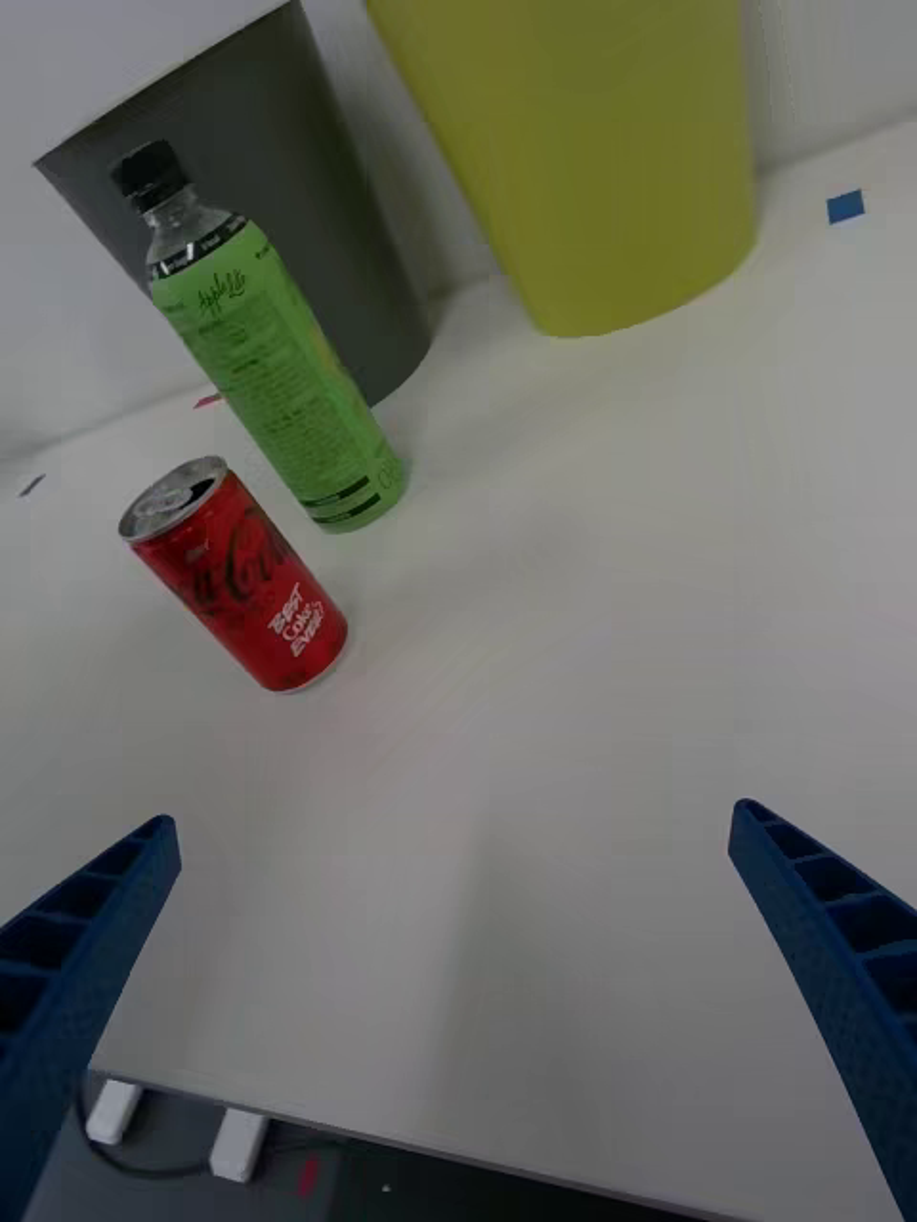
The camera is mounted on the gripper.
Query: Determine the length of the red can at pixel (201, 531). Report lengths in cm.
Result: 11.1 cm
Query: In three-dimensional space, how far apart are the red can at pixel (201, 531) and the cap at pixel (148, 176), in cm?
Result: 16.7 cm
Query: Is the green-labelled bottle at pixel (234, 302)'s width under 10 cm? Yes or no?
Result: yes
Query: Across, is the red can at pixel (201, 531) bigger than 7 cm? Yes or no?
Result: no
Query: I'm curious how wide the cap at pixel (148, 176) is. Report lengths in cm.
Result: 2.9 cm
